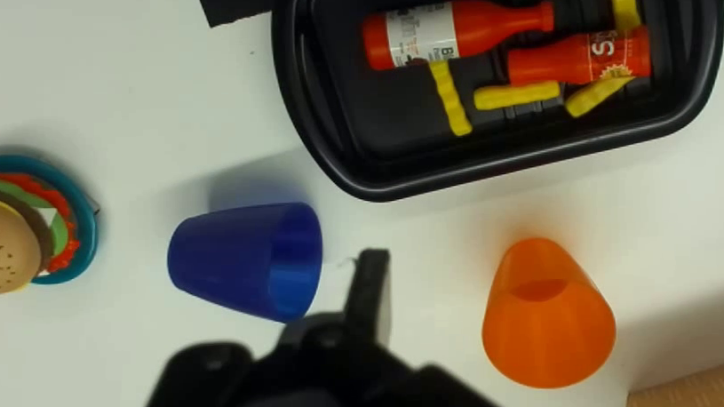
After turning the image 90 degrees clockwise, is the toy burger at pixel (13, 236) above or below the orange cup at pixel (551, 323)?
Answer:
above
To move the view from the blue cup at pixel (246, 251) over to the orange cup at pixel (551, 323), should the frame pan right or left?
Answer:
right
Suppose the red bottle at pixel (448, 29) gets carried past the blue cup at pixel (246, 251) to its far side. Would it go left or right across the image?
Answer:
left
